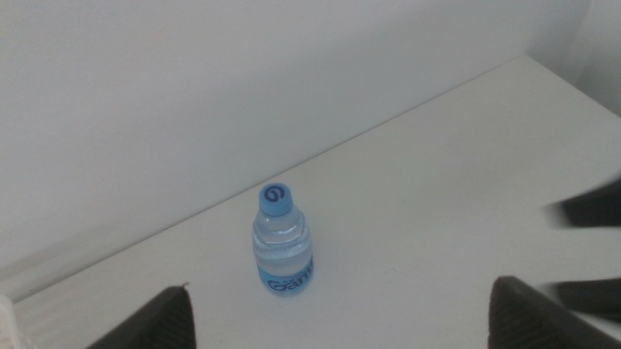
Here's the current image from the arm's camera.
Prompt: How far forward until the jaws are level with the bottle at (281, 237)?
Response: 0.34 m.

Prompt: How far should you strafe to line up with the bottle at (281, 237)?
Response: 0.05 m left.

